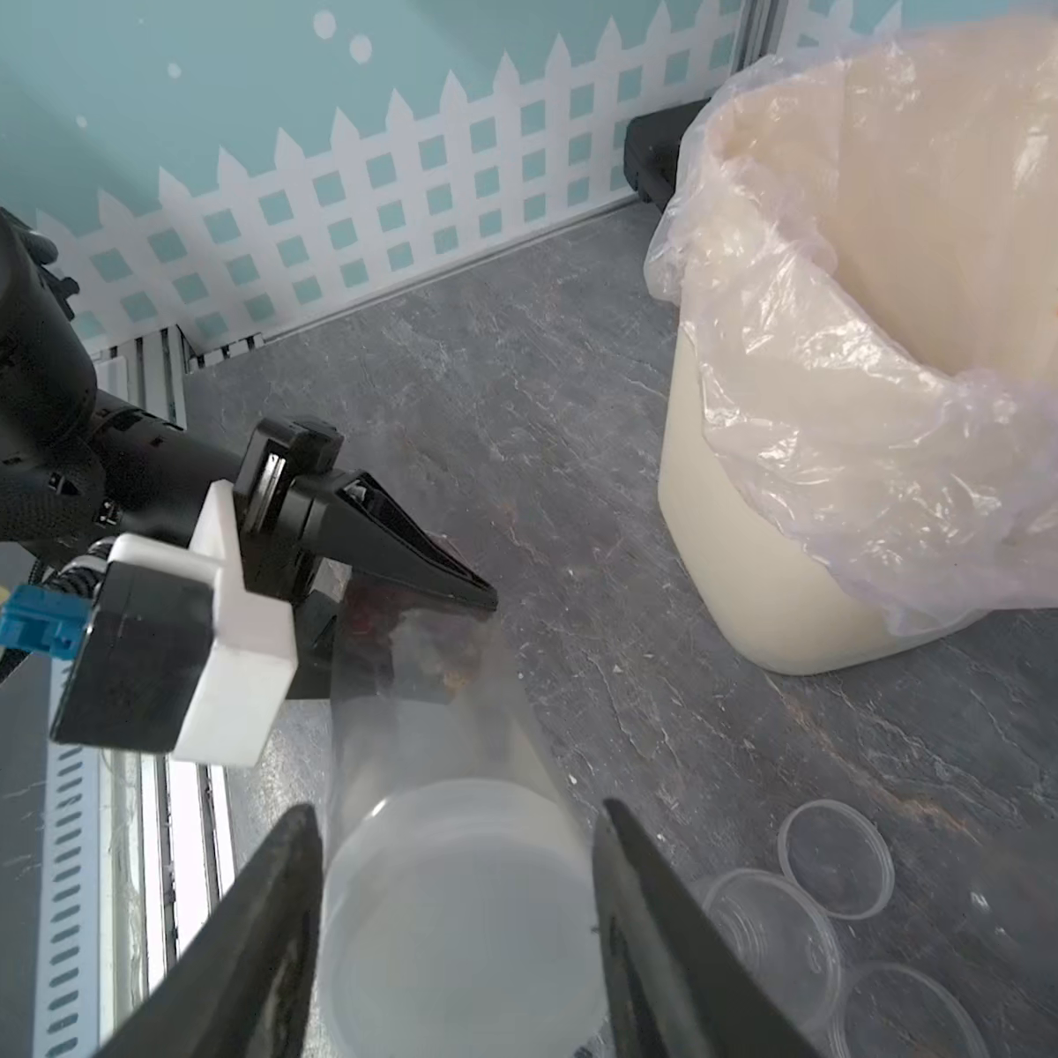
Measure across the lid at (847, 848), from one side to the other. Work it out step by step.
Real span ≈ 5.5 cm
Edges: (807, 893), (871, 822)
Span in the image = √((871 - 807)² + (893 - 822)²) = 96 px
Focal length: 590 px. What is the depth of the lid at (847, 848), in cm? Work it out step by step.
Depth = focal length × real span / span in the image = 590 × 5.5 / 96 = 33.8 cm
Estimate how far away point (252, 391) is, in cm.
61.6
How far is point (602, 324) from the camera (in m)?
0.598
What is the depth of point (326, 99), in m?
0.581
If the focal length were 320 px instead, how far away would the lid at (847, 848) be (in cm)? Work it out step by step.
Depth = focal length × real span / span in the image = 320 × 5.5 / 96 = 18.3 cm
